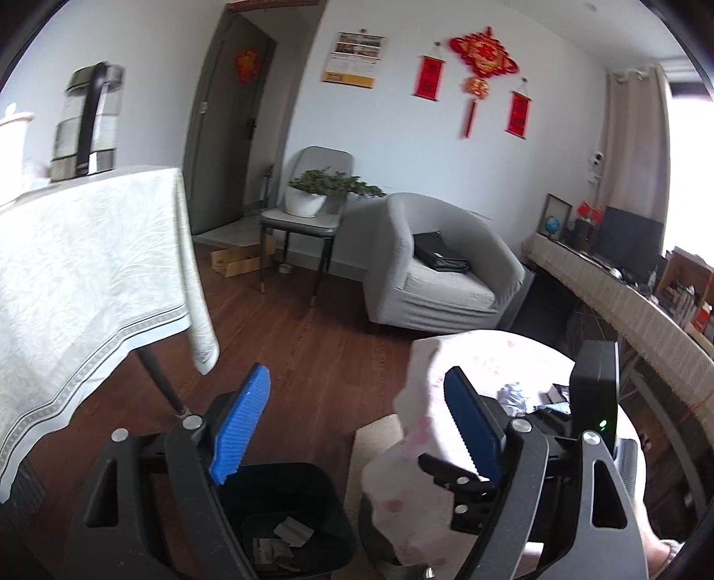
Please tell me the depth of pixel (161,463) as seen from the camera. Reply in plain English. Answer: From the lens, pixel (161,463) is about 6 cm away.
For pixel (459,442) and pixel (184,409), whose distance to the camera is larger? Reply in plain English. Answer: In this photo, of pixel (459,442) and pixel (184,409), the more distant one is pixel (184,409).
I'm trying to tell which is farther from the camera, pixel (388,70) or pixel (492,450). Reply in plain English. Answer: Of the two, pixel (388,70) and pixel (492,450), the farther is pixel (388,70).
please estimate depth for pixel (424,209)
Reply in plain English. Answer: Looking through the camera, pixel (424,209) is about 150 cm away.
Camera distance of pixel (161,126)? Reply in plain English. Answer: Pixel (161,126) is at a depth of 126 cm.
